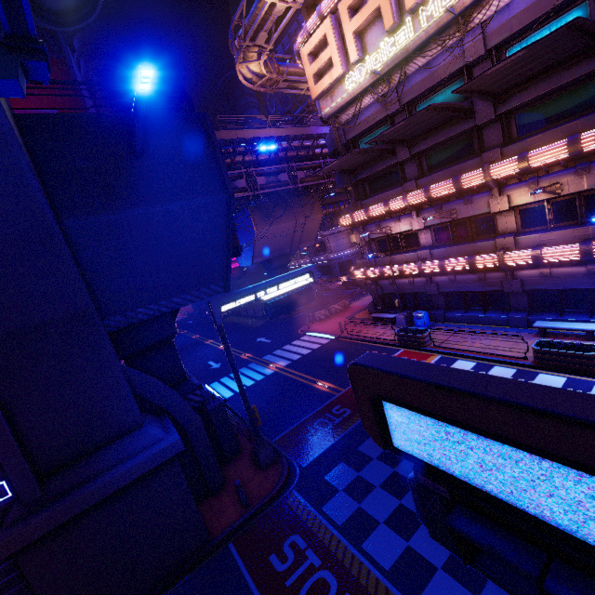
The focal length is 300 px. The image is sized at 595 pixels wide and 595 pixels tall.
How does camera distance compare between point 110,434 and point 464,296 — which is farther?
point 464,296

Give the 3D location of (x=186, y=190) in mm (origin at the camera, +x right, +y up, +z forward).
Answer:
(-3551, 3432, 9508)

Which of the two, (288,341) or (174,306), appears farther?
(288,341)

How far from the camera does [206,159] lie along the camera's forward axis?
9875 millimetres

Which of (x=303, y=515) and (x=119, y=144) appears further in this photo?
(x=303, y=515)

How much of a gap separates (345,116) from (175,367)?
2072 cm

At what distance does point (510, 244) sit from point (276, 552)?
18.0 m

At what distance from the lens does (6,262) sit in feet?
22.2

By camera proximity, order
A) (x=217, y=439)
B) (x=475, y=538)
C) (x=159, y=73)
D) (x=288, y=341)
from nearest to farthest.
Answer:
(x=475, y=538) → (x=217, y=439) → (x=288, y=341) → (x=159, y=73)

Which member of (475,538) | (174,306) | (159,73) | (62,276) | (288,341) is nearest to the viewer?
(475,538)

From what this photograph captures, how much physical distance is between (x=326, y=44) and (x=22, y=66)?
850 inches

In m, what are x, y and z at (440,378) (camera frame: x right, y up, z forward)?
(1.02, -0.58, 2.13)

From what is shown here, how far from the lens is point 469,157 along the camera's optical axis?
56.4ft

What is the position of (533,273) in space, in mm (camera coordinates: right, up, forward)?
(12811, 1289, 16172)

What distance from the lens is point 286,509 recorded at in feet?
33.8

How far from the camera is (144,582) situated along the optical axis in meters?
8.64

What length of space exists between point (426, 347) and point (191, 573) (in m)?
15.7

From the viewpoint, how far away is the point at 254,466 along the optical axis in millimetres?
12617

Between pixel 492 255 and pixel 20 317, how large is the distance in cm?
2041

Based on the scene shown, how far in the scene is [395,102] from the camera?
1845 cm

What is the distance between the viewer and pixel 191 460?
11445 mm

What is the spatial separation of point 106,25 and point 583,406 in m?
82.1

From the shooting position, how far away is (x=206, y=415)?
12992 mm
